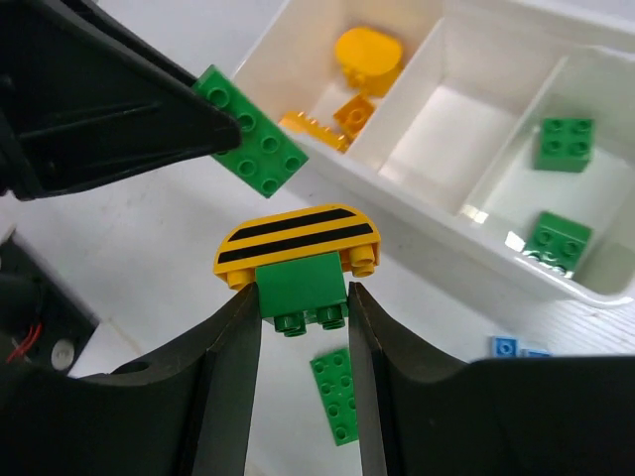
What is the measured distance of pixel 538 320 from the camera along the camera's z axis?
0.862ft

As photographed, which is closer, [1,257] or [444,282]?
[444,282]

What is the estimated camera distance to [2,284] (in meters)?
0.380

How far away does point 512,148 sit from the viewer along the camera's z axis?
0.253 meters

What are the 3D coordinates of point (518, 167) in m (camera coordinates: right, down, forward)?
(0.147, -0.054, 0.287)

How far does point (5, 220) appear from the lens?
487 millimetres

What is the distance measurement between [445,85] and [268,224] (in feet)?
0.816

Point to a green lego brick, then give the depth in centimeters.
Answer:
(301, 283), 13.7 centimeters

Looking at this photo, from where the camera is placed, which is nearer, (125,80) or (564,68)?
(125,80)

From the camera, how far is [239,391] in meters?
0.102

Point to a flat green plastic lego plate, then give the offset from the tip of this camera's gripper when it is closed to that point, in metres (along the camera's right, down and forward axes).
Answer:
(252, 144), offset (-0.026, -0.064, 0.033)

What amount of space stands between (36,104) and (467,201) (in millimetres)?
212

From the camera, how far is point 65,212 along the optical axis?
45.3 centimetres

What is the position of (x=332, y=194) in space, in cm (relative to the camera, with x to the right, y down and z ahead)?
(1.2, -4.0, 33.9)

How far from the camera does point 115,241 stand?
41.4cm

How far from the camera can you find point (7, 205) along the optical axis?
0.493 m

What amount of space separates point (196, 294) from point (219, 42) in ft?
0.927

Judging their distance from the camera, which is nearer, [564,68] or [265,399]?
[564,68]

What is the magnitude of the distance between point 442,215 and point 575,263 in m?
0.103
